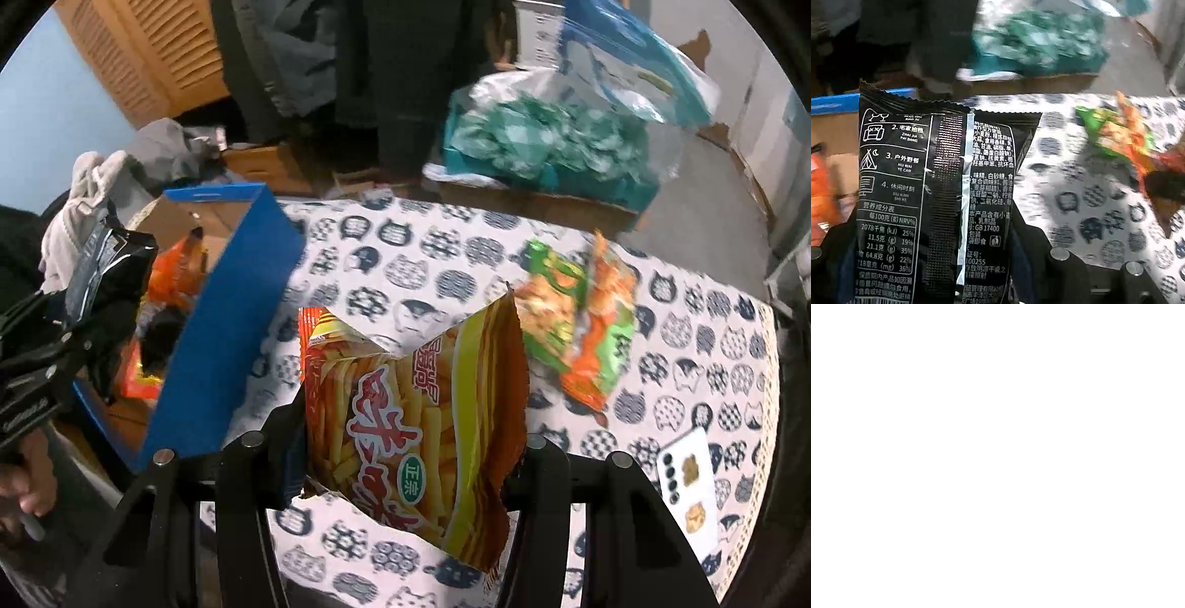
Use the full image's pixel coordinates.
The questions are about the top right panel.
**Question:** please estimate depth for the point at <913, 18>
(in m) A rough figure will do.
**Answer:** approximately 0.54 metres

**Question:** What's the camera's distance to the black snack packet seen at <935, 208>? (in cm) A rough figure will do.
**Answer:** approximately 9 centimetres

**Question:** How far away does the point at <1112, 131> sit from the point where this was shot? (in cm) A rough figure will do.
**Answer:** approximately 35 centimetres

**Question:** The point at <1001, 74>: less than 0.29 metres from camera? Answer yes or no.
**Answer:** no

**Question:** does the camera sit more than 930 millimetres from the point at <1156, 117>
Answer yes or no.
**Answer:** no

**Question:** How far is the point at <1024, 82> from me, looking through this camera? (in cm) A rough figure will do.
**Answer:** approximately 56 centimetres

